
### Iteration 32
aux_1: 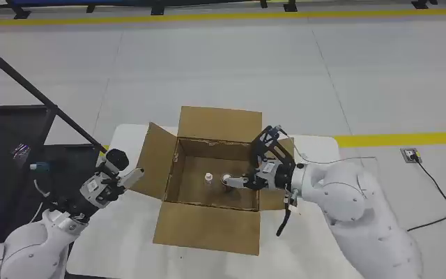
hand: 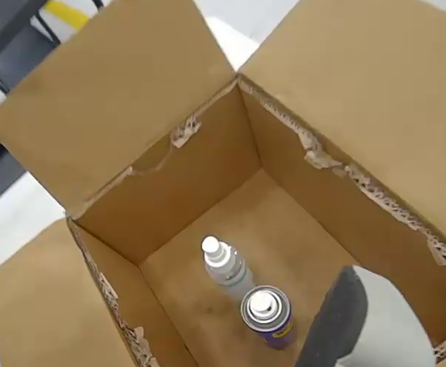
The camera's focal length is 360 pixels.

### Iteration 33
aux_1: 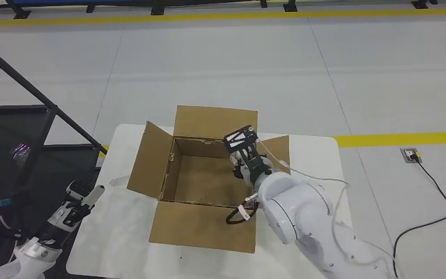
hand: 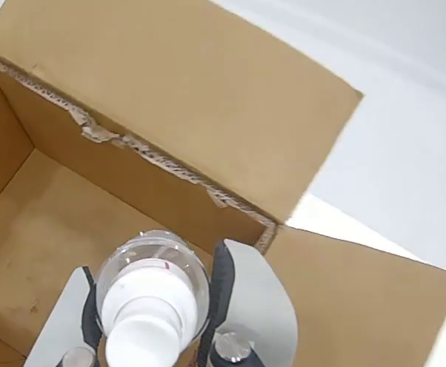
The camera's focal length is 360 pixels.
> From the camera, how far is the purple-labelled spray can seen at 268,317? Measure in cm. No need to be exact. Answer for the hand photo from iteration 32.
I'd estimate 31 cm.
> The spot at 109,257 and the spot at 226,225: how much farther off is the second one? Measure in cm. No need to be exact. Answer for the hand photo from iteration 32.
Looks like 8 cm.
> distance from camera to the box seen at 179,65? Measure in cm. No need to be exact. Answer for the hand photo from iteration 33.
Approximately 31 cm.
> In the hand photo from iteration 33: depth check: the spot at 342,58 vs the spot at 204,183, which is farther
Looks like the spot at 342,58.
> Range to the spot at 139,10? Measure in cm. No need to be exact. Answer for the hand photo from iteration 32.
Roughly 35 cm.
